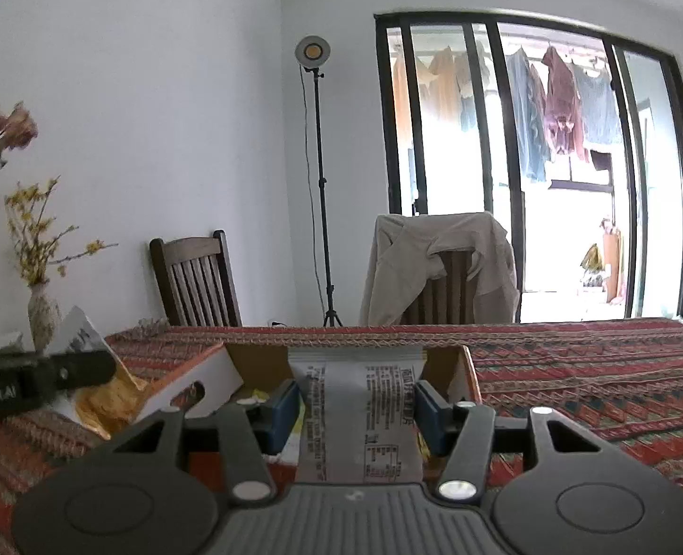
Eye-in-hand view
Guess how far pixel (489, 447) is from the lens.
6.7 cm
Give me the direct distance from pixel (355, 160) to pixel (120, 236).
144.0 cm
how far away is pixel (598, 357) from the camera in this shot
44.4 cm
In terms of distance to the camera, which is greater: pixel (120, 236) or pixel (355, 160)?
Pixel (355, 160)
